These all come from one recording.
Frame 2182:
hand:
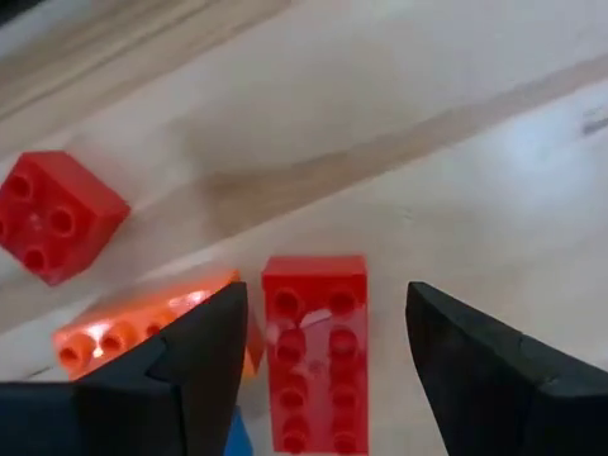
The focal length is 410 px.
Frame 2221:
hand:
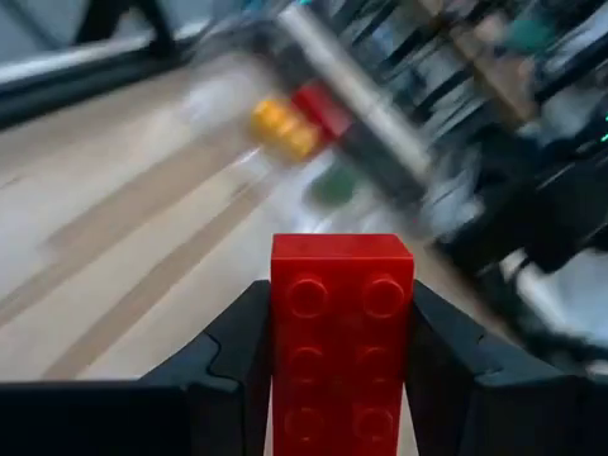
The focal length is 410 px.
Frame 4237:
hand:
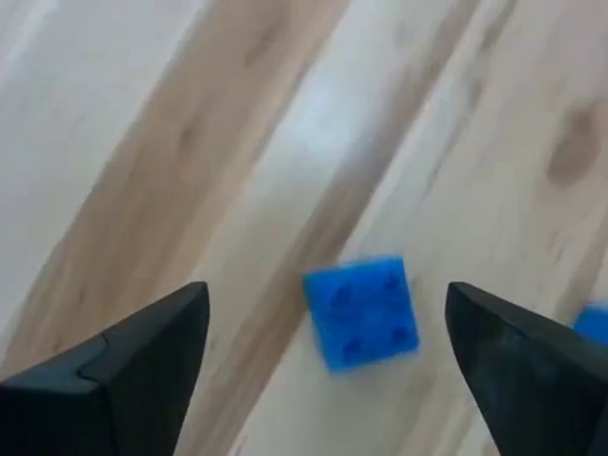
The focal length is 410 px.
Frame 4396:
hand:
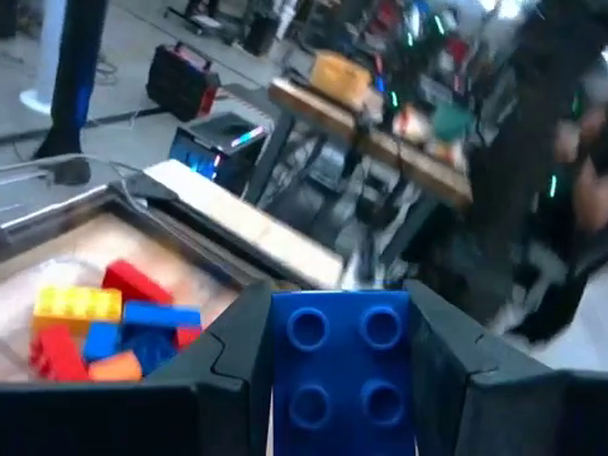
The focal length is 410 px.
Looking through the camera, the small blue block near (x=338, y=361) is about 87 millimeters away.
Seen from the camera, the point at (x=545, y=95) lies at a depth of 362 millimeters.
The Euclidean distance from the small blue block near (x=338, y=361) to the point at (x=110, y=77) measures 3481 millimeters.
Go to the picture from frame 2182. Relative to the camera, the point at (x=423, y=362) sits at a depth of 95 millimeters.
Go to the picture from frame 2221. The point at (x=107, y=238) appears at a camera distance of 250 millimeters.
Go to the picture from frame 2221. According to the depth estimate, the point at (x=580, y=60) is 1367 millimeters from the camera.
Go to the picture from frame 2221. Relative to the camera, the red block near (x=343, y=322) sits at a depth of 90 millimeters.
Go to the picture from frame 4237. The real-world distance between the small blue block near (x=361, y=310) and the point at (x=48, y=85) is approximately 129 millimeters.
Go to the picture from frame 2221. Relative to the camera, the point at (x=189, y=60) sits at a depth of 380 millimeters.
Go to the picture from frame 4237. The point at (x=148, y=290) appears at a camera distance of 139 millimeters.
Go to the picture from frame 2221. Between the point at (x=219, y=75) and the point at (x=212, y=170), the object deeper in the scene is the point at (x=219, y=75).
